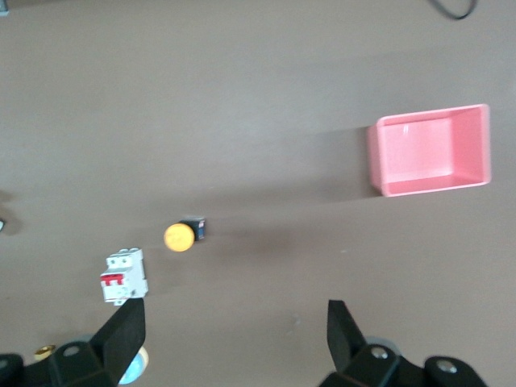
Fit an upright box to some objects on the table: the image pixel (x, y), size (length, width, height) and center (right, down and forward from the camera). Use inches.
- pink plastic bin: [431, 151], [5.9, 4.4, 2.7], [9.4, -2.4, 17.8] in

